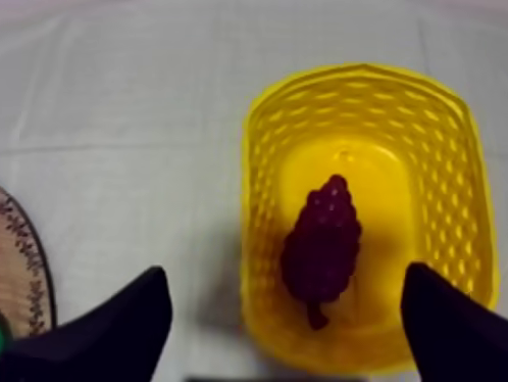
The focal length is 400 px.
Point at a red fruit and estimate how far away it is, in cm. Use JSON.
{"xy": [322, 239], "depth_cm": 30.3}
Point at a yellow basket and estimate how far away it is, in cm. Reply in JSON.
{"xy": [365, 123], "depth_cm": 34.9}
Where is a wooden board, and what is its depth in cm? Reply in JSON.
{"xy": [3, 272], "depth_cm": 31.7}
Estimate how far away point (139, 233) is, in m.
0.343
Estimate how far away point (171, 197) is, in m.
0.354
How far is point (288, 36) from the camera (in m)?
0.408
